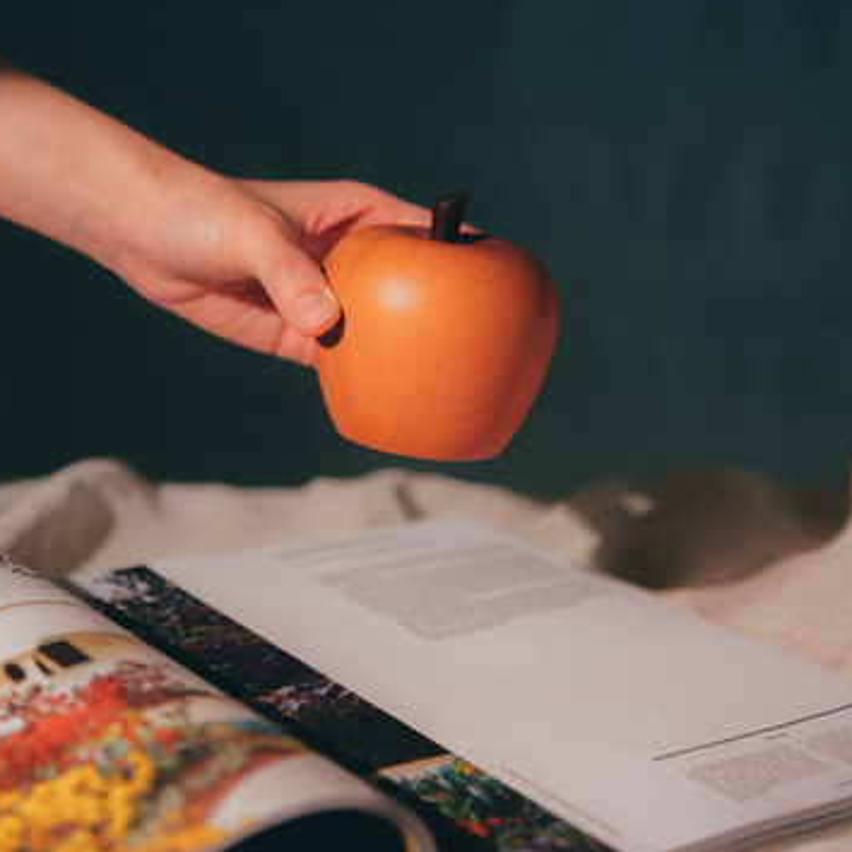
Width-wise, the ceramic apple at pixel (x=434, y=338) comes in at 9.8 cm.
The camera sees the ceramic apple at pixel (x=434, y=338) at a depth of 55.0 cm.
